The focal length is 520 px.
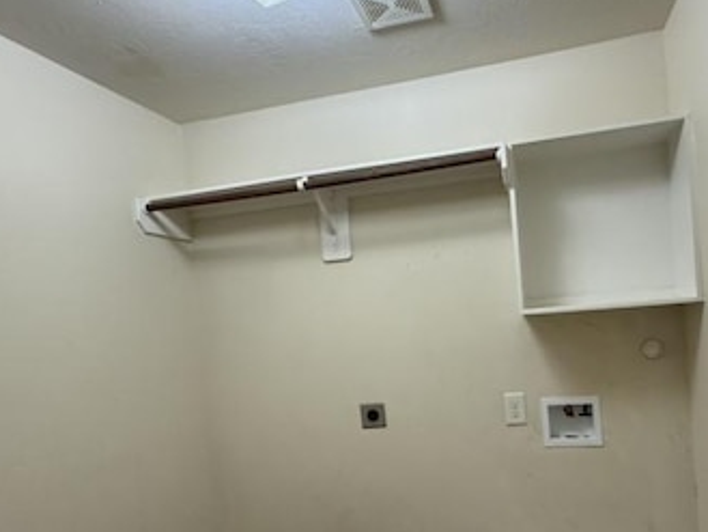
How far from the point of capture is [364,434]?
2075mm

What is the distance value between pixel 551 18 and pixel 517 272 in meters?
0.82

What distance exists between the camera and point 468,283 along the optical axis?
1.98m

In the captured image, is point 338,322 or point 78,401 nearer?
point 78,401

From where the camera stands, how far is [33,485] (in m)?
1.58

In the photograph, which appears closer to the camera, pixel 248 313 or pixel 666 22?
pixel 666 22

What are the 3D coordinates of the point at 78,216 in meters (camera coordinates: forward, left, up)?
(1.92, 0.91, 0.15)

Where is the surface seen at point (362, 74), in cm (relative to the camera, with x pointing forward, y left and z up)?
(207, -5, 70)

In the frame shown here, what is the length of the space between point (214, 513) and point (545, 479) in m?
1.43

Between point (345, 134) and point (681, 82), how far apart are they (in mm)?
1209

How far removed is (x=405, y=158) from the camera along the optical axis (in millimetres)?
1923

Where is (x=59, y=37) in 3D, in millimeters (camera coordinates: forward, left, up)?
(1805, 878, 672)

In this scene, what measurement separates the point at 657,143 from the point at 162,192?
1910 mm

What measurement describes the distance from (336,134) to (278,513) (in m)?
1.61

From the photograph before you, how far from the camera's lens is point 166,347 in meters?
2.18

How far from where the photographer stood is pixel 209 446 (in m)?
2.30

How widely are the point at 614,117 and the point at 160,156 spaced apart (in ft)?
5.90

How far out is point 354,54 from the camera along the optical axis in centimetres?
193

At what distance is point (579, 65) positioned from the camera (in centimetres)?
193

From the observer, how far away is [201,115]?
2.42 m
